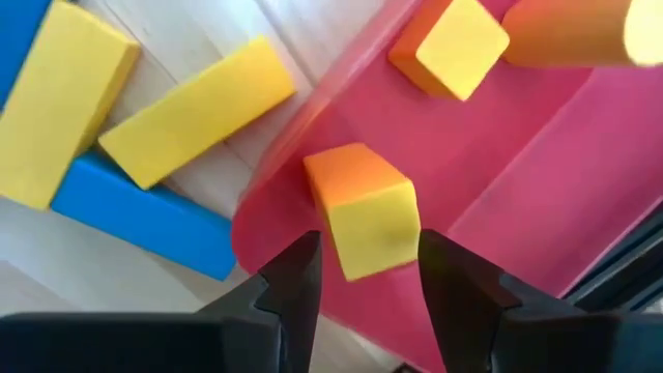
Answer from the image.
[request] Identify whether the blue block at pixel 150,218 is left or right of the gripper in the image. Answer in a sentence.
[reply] To bring the tool in line with the blue block at pixel 150,218, nudge it left.
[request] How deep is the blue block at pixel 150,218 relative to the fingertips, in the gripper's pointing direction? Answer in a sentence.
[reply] Measured along the approach axis, the fingertips are short of the blue block at pixel 150,218 by 3.2 centimetres.
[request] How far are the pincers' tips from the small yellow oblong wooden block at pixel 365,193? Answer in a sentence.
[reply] The separation between the fingertips and the small yellow oblong wooden block at pixel 365,193 measures 1.7 centimetres.
